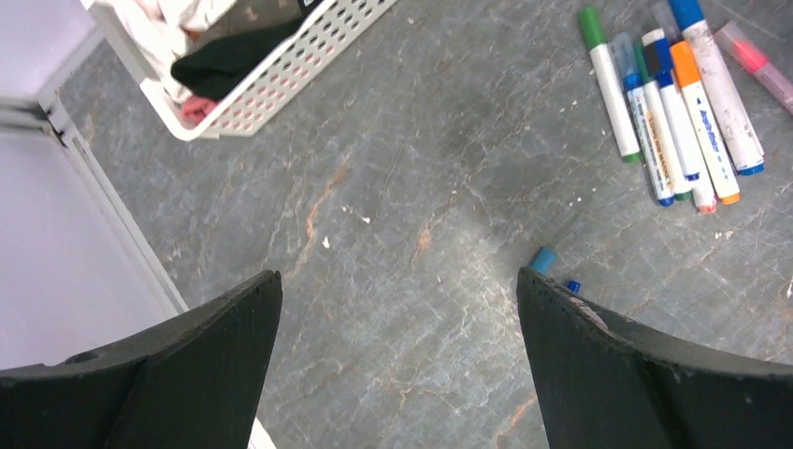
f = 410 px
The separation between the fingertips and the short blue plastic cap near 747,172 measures 28.9cm.
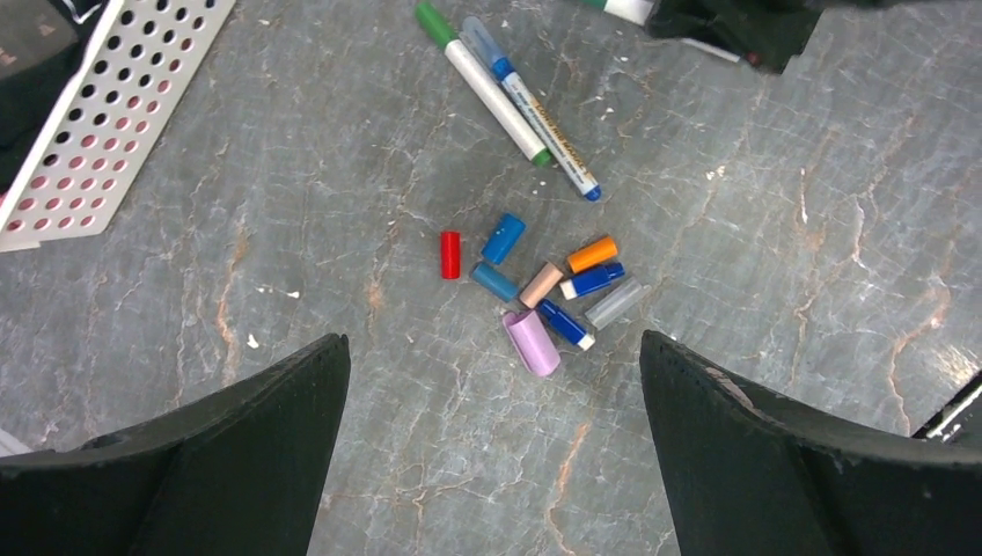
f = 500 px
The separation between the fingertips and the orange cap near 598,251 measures 18.1cm.
